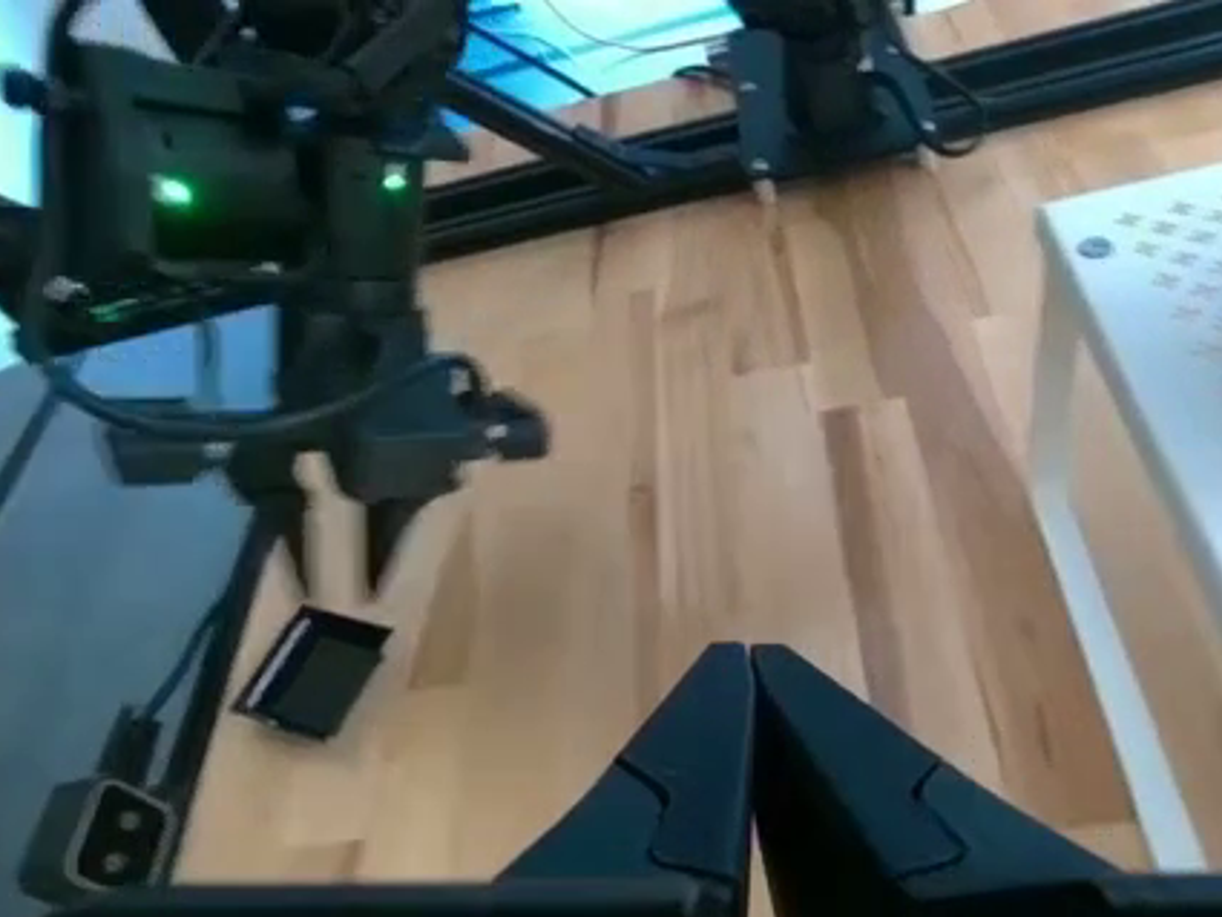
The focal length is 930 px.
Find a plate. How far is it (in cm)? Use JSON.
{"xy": [317, 676], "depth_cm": 45.9}
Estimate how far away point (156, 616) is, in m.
0.519
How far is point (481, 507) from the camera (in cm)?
51.2
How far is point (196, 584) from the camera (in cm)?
52.6
